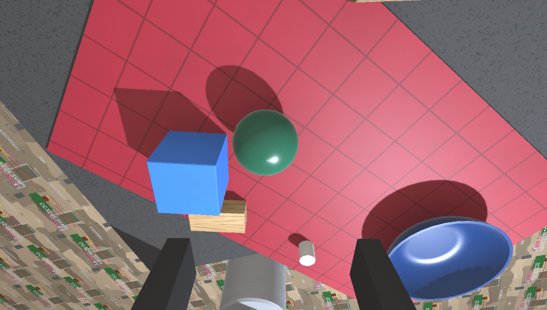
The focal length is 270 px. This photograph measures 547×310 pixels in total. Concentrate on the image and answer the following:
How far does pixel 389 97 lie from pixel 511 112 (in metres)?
0.10

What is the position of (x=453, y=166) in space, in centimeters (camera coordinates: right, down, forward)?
(16.6, 1.0, 25.3)

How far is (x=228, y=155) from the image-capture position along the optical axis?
0.25 meters

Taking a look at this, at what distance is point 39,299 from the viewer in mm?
1718

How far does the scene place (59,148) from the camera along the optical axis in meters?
0.25

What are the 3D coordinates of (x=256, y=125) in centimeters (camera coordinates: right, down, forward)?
(-1.2, -2.1, 19.2)

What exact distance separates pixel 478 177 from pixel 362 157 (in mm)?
114

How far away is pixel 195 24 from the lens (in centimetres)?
19.5

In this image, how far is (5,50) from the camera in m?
0.21

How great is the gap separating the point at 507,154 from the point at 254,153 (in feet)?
0.75

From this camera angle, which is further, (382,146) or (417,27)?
(382,146)

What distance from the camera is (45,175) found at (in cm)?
120.6

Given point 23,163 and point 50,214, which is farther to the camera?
point 50,214

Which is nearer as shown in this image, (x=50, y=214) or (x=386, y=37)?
(x=386, y=37)

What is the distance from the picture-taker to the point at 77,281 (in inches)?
63.28

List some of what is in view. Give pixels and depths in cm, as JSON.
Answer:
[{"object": "ball", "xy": [265, 142], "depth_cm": 18.8}, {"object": "bowl", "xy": [449, 256], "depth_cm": 31.1}, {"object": "cap", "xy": [306, 253], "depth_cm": 29.3}, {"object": "block", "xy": [189, 173], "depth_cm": 20.1}]

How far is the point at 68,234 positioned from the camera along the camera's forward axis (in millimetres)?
1398

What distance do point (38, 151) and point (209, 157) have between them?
1318 millimetres
